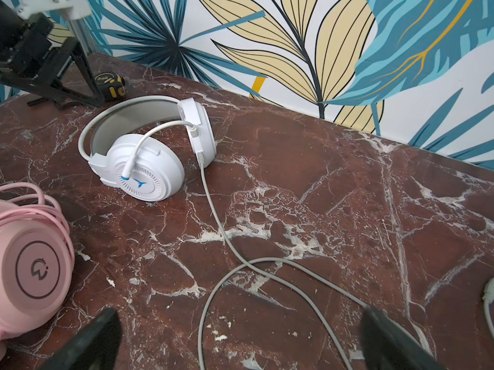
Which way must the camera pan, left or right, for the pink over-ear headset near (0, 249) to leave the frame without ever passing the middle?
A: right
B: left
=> A
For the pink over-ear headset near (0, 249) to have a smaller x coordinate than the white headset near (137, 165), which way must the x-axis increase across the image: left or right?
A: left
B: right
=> B
